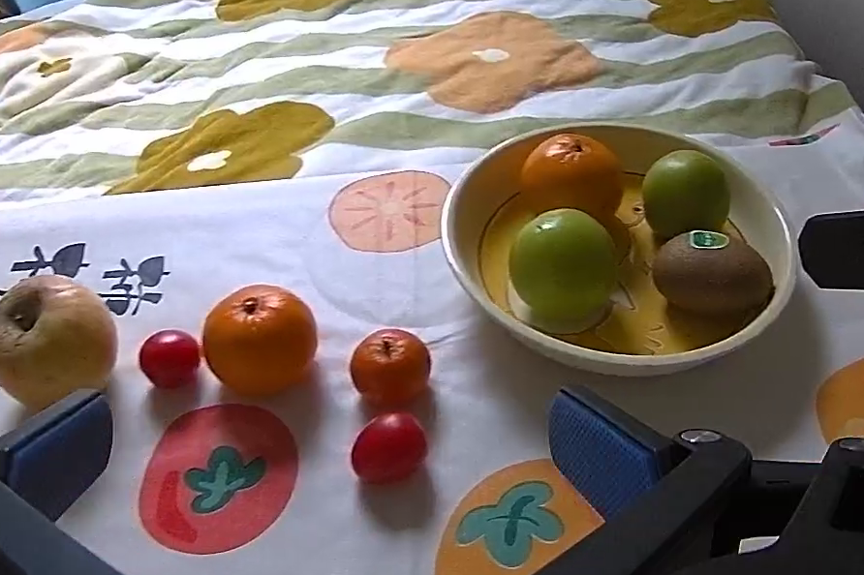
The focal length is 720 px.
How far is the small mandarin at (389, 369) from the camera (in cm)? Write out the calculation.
Actual size ~ 3.8 cm
Edge pixels: (350, 369), (430, 369)
Size in the image = 430 - 350 = 80 px
Depth = focal length * actual size / size in the image = 720 * 3.8 / 80 = 34.2 cm
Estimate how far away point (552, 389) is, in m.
0.335
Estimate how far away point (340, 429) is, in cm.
33.8
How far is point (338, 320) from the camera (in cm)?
39.4
